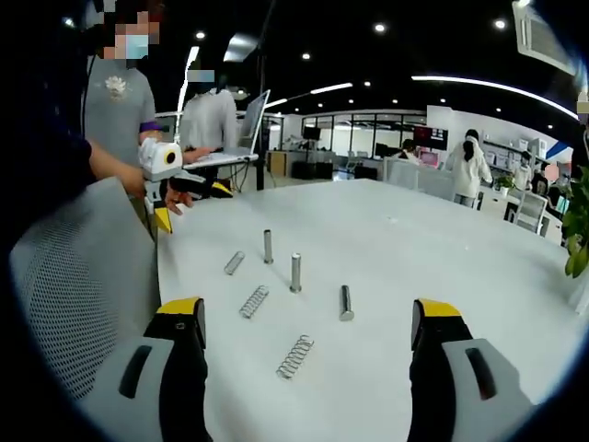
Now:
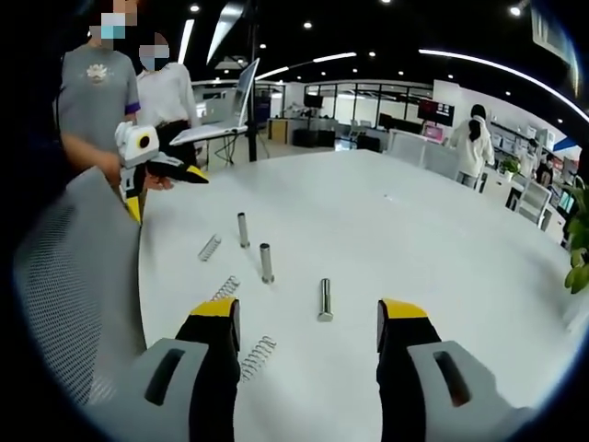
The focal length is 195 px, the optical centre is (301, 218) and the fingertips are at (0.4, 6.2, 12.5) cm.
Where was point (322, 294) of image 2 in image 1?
[343, 299]
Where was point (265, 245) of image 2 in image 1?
[294, 257]
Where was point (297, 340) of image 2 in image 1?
[328, 338]
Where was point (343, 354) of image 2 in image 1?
[369, 348]
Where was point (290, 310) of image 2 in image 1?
[318, 313]
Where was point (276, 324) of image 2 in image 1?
[307, 326]
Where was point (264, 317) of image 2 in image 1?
[295, 320]
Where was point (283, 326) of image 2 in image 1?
[313, 327]
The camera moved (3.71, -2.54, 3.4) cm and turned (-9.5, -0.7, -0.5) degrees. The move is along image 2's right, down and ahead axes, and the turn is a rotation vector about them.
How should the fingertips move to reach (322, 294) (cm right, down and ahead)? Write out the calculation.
In image 1: (343, 299)
Lens distortion: small
With the camera's turn undone = (343, 299) rotated by (9.5, 0.7, 0.5) degrees = (343, 264)
Parallax in y = 264 - 294 = -30 px
Pixels from centre = 264 - 218 = 46 px
Depth = (focal length × move down - pixels from centre × move ahead) / parallax = (195 × (-2.54) - 46 × 3.4) / (-30) = (-495.3 - 156.4) / (-30) = -651.7 / (-30) = 21.7 cm
Right of the camera ≈ 2.4 cm
Down from the camera ≈ 9.0 cm
Offset = (right, down, depth) - fingertips = (2.4, 9.0, 21.7) - (0.4, 6.2, 12.5) = (2.0, 2.8, 9.2) cm
Between the fingers? no
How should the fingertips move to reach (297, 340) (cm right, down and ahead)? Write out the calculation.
In image 1: (328, 338)
Lens distortion: noticeable, but triangulation still works here
With the camera's turn undone = (328, 338) rotated by (9.5, 0.7, 0.5) degrees = (327, 298)
Parallax in y = 298 - 340 = -42 px
Pixels from centre = 298 - 218 = 80 px
Depth = (focal length × move down - pixels from centre × move ahead) / parallax = (195 × (-2.54) - 80 × 3.4) / (-42) = (-495.3 - 272) / (-42) = -767.3 / (-42) = 18.3 cm
Right of the camera ≈ -0.5 cm
Down from the camera ≈ 13.2 cm
Offset = (right, down, depth) - fingertips = (-0.5, 13.2, 18.3) - (0.4, 6.2, 12.5) = (-0.9, 7.0, 5.8) cm
Between the fingers? no
